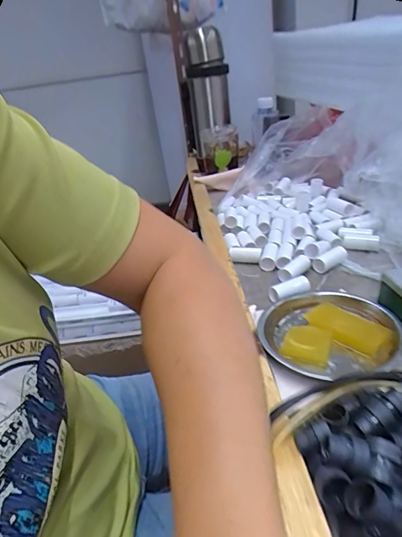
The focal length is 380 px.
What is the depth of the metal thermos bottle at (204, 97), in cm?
94.4
